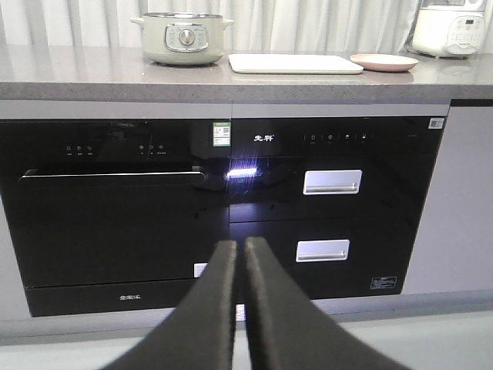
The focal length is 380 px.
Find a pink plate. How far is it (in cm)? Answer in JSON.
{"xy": [367, 63], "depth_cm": 112.3}
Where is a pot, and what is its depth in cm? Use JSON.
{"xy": [187, 38], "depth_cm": 104.3}
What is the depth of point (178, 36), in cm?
104.2
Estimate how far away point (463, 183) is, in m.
1.14
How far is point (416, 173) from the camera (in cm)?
108.9
